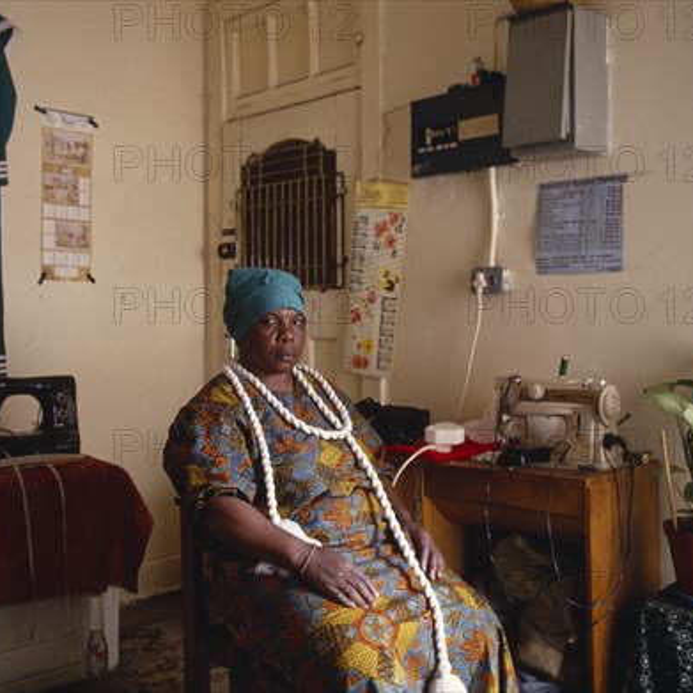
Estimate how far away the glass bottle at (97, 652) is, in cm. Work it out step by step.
Endpoints: (97, 628), (97, 676)
Actual size ≈ 14.8 cm
Size in pixels = 676 - 628 = 48 px
Focal length ≈ 870 px
Depth = focal length × actual size / size in pixels = 870 × 14.8 / 48 = 268.2 cm
